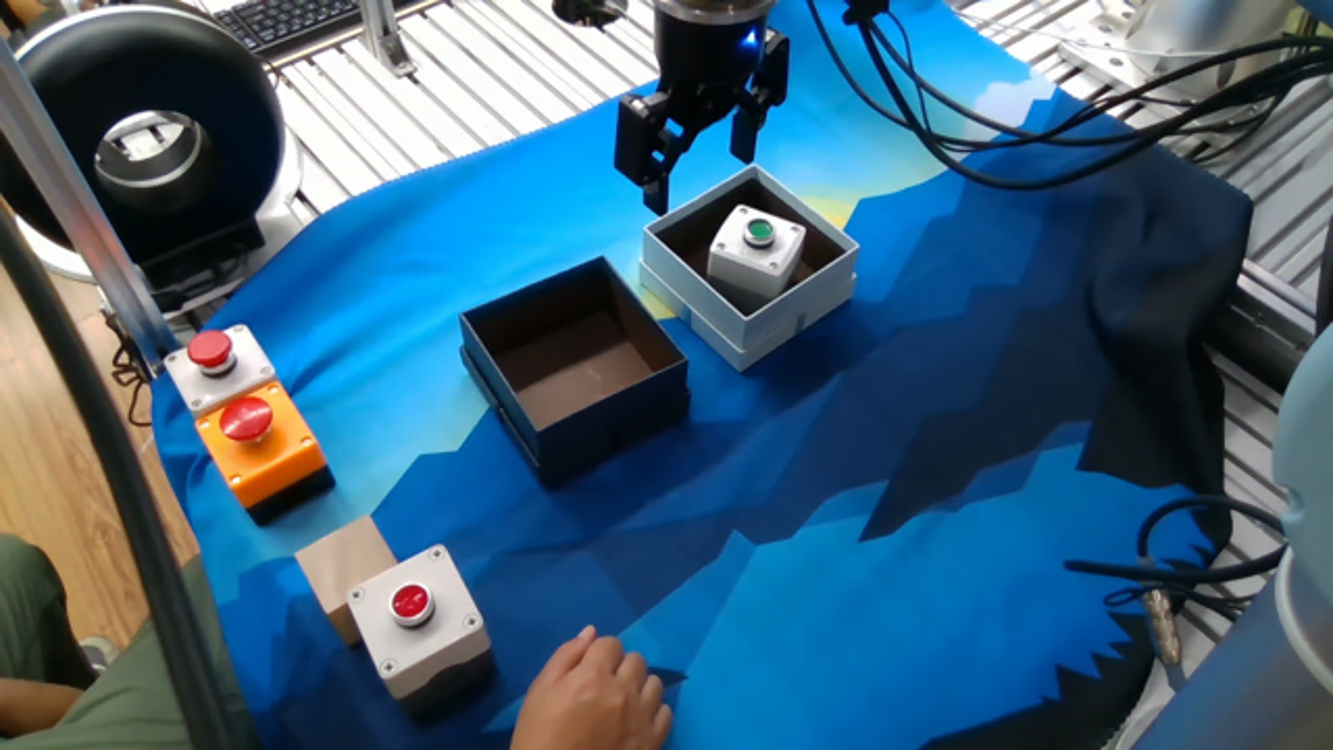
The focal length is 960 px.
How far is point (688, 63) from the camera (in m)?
0.626
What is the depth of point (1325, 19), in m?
0.363
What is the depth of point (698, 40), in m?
0.610
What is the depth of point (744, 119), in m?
0.735
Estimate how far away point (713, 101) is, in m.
0.662
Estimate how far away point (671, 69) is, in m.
0.637
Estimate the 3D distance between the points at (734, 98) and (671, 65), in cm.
7.2
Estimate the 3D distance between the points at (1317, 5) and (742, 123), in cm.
42.6
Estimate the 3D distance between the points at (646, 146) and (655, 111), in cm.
2.6
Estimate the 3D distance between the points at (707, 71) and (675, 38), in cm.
2.9
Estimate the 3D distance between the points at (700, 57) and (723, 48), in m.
0.016
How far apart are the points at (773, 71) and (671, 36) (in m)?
0.114
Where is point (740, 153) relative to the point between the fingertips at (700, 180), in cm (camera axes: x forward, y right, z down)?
1.6, 3.2, -2.5
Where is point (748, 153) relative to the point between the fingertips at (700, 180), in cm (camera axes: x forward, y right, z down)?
0.8, 3.8, -2.3
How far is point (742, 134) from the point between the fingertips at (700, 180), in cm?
4.8
